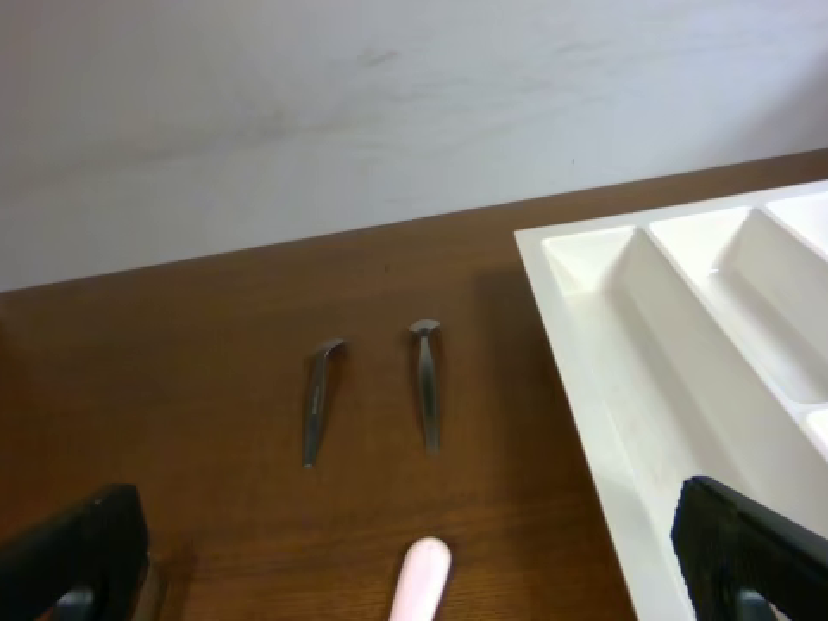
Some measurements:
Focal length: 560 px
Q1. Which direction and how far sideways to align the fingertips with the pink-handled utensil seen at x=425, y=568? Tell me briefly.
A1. Something like 0.005 m to the right.

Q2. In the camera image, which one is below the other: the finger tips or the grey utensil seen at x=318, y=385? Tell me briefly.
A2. In the camera image, the finger tips are below the grey utensil seen at x=318, y=385.

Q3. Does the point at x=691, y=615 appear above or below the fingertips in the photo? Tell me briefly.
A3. In the photo, the point at x=691, y=615 is below the fingertips.

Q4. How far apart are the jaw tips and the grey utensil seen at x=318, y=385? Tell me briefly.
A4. About 0.308 m straight-line.

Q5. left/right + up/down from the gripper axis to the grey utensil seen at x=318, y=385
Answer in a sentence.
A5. Shift 0.068 m to the left and 0.148 m down.

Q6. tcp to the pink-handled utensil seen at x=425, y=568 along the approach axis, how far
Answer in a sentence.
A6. The pink-handled utensil seen at x=425, y=568 is 0.108 m ahead.

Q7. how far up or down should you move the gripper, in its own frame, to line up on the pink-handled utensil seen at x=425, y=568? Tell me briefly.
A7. Should be 0.146 m down.

